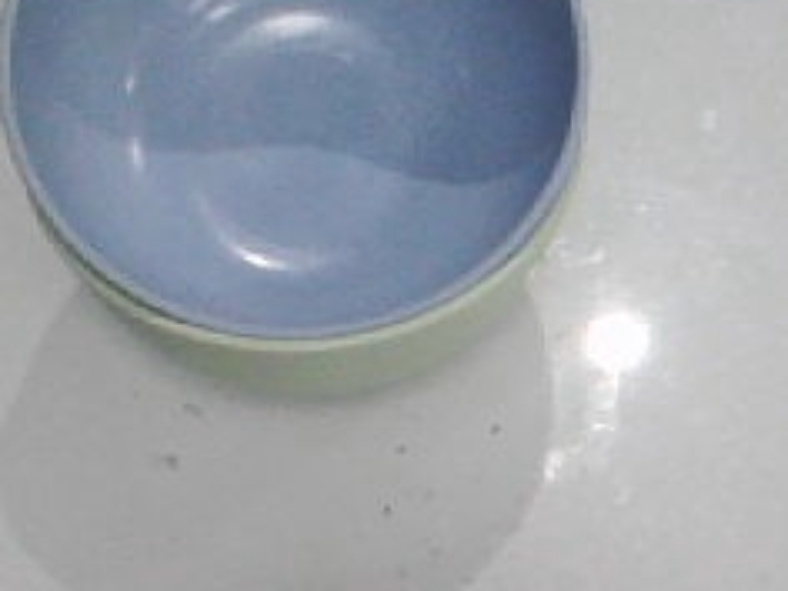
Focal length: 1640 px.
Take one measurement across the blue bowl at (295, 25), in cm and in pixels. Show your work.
Real size ≈ 13.4 cm
Opposite edges: (1, 68), (582, 68)
Size in pixels = 582 - 1 = 581 px
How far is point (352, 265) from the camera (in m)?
0.418
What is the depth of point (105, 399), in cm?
42.4
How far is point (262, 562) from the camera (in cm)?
40.1
